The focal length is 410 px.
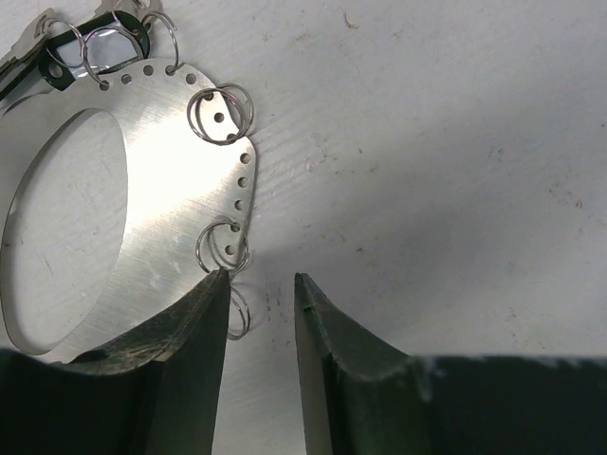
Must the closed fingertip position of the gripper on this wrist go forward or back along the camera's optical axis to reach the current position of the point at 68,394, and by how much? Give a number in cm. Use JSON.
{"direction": "back", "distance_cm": 10.7}

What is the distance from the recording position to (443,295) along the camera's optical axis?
0.173 m

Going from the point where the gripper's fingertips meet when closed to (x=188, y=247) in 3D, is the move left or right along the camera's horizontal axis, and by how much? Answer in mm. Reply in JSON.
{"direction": "left", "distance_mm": 34}

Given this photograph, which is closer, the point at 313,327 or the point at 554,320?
the point at 313,327

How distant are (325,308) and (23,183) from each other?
0.153 metres

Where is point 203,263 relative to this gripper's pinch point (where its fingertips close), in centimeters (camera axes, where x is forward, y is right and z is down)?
(2.7, -2.8, -0.3)

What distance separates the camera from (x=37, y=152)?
0.173m

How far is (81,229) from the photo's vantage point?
176 millimetres

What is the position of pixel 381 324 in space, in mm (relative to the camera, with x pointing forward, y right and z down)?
(175, 33, 41)

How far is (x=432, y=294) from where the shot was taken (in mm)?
173

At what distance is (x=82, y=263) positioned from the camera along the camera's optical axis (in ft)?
0.581

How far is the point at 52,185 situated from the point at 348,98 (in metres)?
0.134

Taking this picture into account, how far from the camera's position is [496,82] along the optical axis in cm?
16.4

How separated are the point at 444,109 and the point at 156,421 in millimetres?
151

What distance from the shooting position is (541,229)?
0.554 feet

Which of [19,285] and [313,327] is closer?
[313,327]

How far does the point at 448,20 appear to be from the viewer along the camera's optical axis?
6.38 inches

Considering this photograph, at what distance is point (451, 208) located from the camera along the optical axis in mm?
169

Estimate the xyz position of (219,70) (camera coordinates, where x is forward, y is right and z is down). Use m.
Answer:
(0.167, -0.035, -0.064)

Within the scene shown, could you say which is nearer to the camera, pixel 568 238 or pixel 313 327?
pixel 313 327

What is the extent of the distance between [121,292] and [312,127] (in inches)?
4.34

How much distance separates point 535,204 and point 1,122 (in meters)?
0.227

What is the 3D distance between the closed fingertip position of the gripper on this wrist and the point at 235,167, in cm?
5.0

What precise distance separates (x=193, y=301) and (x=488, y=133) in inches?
5.13

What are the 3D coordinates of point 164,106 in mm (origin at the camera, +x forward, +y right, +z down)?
(167, -58, -50)
